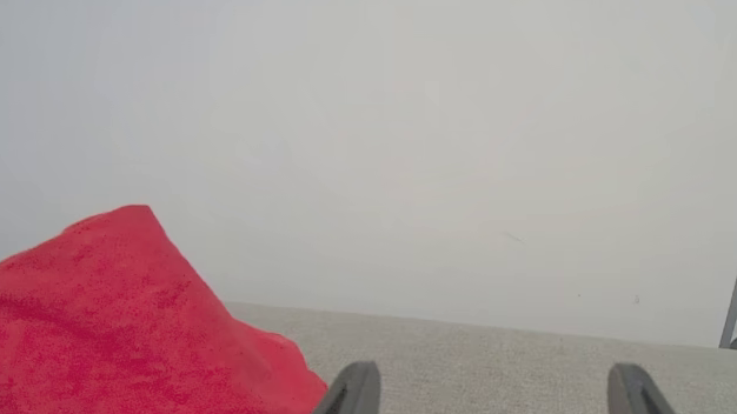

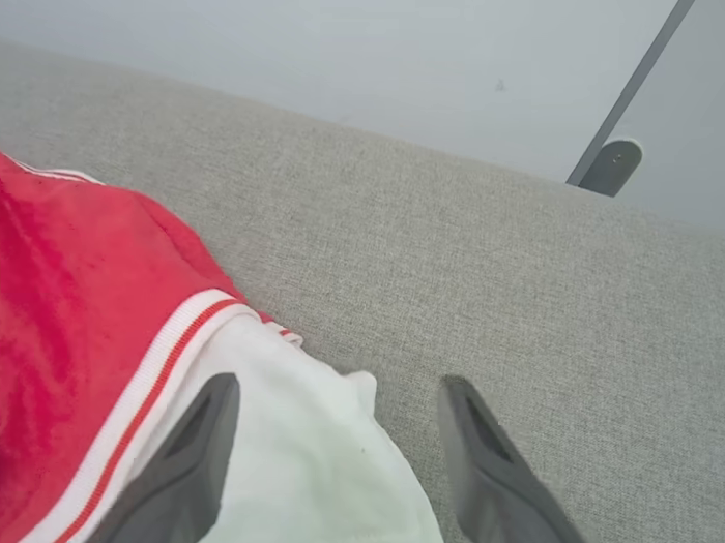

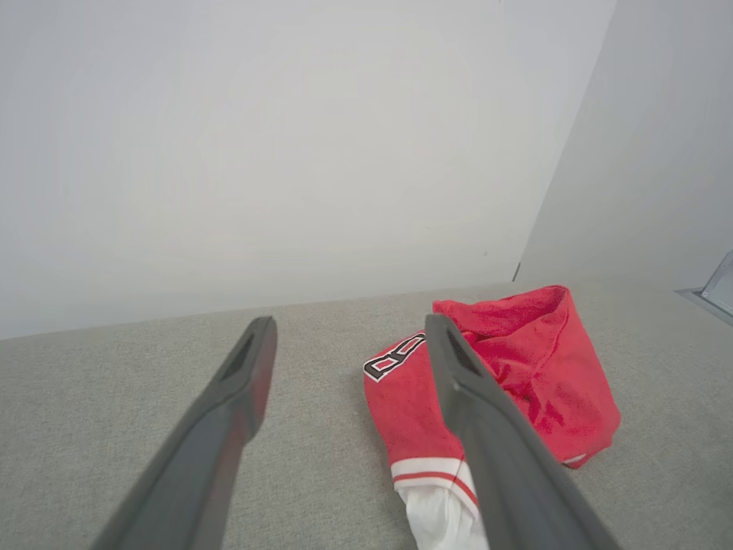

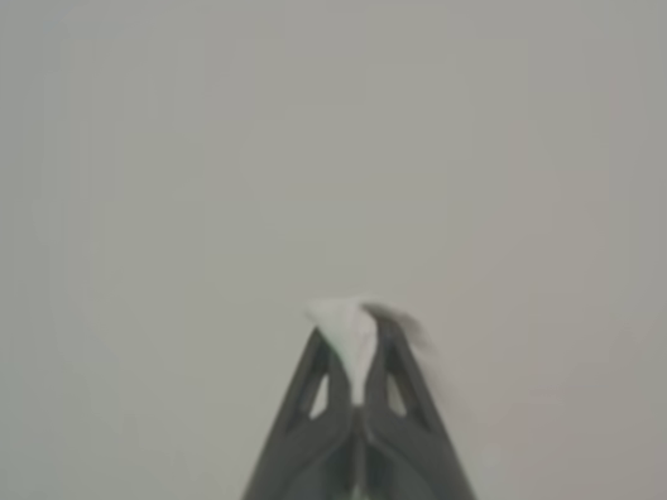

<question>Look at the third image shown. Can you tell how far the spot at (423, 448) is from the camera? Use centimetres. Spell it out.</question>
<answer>twenty-five centimetres</answer>
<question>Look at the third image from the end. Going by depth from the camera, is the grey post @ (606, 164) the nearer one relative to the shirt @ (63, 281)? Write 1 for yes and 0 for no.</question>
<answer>0</answer>
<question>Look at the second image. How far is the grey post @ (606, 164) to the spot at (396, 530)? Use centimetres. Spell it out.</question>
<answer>fifty-four centimetres</answer>
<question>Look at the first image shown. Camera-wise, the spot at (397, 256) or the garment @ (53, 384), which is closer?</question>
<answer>the garment @ (53, 384)</answer>
